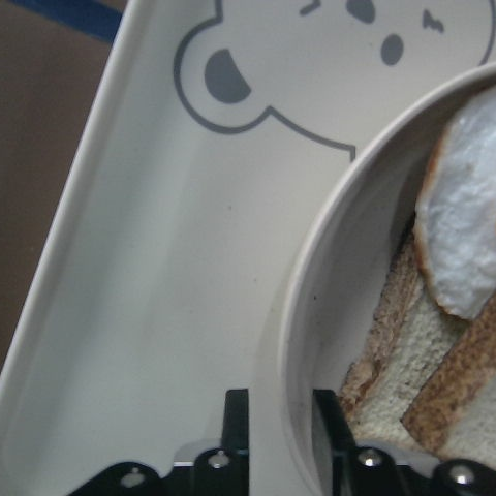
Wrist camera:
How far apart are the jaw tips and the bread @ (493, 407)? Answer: 7.2cm
